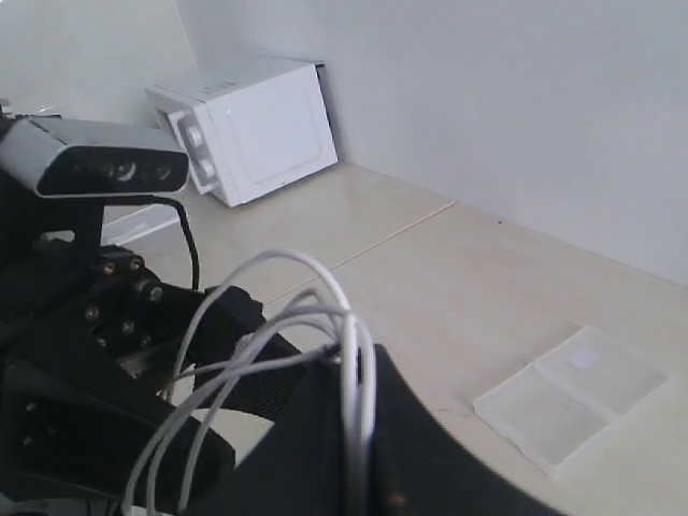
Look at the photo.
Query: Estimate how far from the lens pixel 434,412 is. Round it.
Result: That's 61 cm.
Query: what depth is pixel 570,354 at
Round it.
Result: Maybe 64 cm.
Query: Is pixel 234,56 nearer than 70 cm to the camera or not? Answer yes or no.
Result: no
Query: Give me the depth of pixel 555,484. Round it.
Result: Roughly 50 cm.
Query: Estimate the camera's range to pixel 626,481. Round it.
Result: Somewhere near 49 cm.
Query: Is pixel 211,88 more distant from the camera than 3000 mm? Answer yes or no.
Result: no
